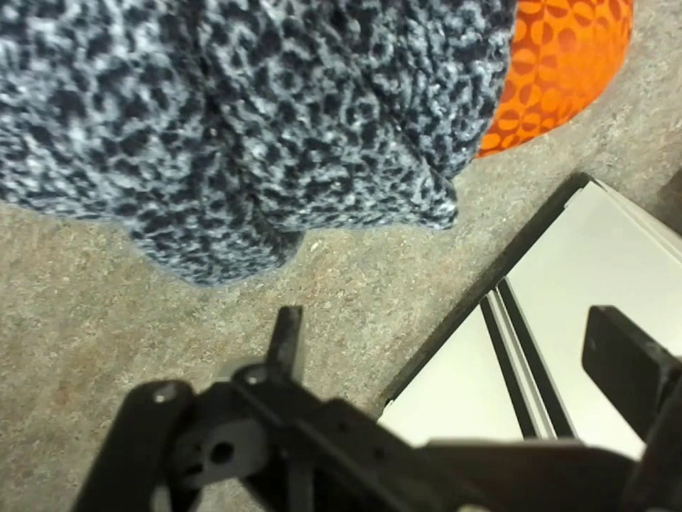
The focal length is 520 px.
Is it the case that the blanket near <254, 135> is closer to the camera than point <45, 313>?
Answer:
Yes
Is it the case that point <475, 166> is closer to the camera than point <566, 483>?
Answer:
No
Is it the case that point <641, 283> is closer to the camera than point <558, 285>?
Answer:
Yes
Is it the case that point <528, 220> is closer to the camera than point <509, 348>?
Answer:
No
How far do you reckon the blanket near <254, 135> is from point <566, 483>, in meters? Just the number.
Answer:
0.186
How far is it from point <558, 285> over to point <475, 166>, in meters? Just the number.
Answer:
0.362
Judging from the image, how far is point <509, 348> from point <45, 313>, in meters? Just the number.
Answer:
1.326
